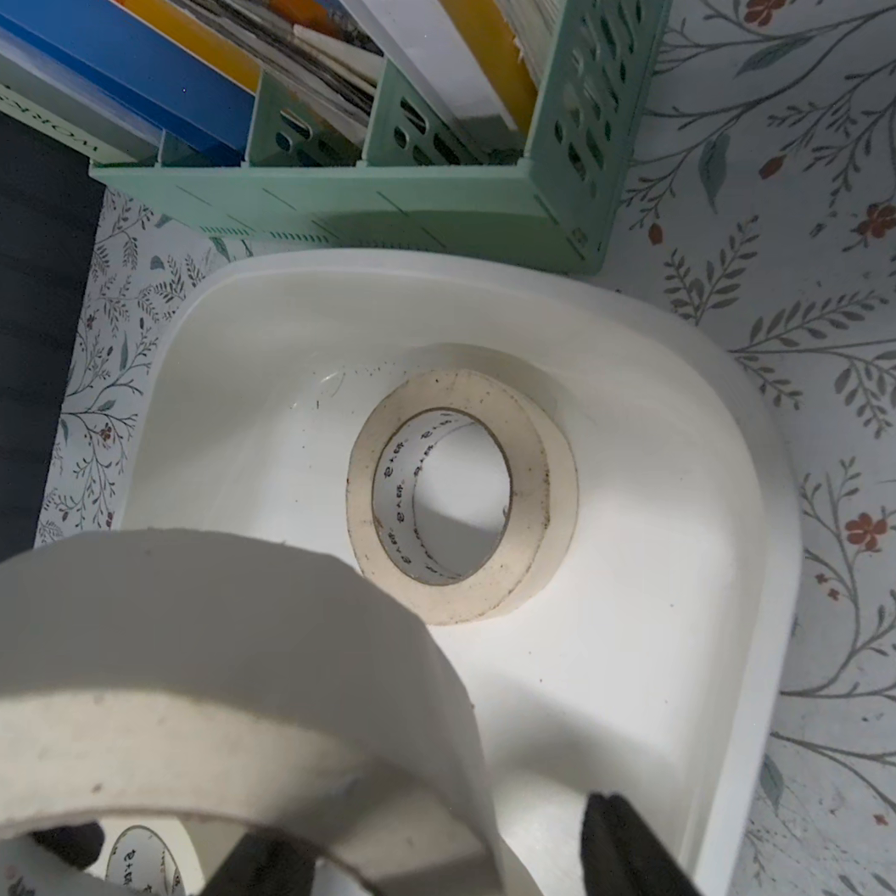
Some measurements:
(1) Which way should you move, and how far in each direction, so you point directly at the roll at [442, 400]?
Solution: Adjust 0.8 centimeters to the left and 0.3 centimeters up.
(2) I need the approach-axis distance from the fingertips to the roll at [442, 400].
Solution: About 21.0 centimeters, forward only.
